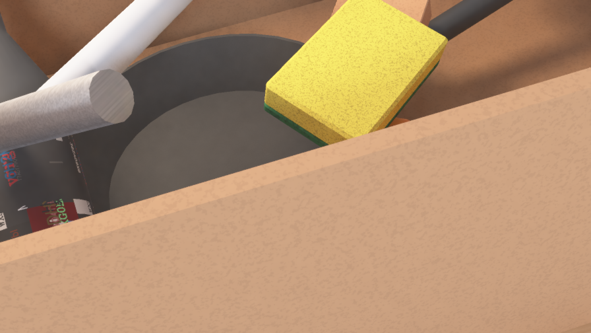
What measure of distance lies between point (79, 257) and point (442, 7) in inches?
19.45

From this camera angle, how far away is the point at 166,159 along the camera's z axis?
56.3 centimetres

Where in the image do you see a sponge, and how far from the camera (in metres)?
(354,73), 0.406 metres

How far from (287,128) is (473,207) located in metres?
0.283

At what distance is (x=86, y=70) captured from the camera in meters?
0.381

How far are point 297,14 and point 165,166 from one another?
21.7cm

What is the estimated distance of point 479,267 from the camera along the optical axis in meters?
0.347

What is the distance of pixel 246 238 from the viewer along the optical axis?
0.902 feet

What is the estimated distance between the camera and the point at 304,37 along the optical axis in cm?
65.2

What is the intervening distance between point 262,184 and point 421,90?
0.361 metres

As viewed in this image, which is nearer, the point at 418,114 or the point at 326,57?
the point at 326,57

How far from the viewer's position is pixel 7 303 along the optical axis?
0.857 ft

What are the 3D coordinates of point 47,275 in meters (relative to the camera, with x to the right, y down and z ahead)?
(-0.091, 0.040, 0.256)

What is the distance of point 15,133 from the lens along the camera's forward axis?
0.369 m

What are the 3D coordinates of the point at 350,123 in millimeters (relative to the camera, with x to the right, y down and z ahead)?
(31, -24, 387)

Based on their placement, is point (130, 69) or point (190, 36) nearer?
point (130, 69)

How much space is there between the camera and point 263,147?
560 millimetres

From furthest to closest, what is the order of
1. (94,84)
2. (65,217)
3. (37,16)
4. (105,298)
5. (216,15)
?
(216,15) > (37,16) > (65,217) > (94,84) > (105,298)
